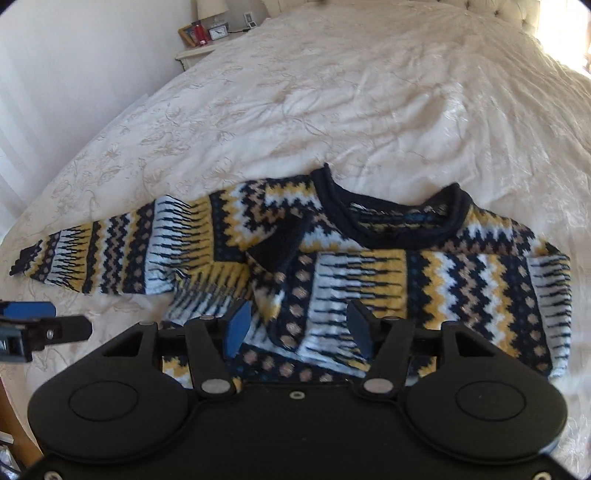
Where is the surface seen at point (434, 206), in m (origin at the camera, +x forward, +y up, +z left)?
(0.279, 0.042, -0.150)

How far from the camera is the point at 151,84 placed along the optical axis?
129.0cm

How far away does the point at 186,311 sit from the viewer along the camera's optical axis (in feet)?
0.845

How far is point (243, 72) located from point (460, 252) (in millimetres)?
661

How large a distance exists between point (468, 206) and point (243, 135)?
34.7cm

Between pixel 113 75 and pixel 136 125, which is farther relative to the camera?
pixel 113 75

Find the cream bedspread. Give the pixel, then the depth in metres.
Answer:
(332, 111), 0.431 metres

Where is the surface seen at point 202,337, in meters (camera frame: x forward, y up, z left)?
(0.080, -0.029, 0.030)

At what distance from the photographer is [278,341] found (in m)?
0.231

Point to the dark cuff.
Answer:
[22,264]

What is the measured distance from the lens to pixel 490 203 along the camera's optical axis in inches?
10.77

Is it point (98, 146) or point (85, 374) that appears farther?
point (98, 146)

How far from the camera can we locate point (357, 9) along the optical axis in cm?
85.6

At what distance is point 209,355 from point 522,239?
319 millimetres

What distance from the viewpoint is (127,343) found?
0.244 ft

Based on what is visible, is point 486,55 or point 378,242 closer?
point 378,242

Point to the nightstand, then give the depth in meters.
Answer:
[207, 48], 1.234 meters

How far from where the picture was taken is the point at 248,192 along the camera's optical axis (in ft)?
1.116

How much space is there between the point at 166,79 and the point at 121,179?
141.2cm

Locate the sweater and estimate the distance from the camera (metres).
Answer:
(369,266), 0.254 metres

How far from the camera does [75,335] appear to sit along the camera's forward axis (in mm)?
123
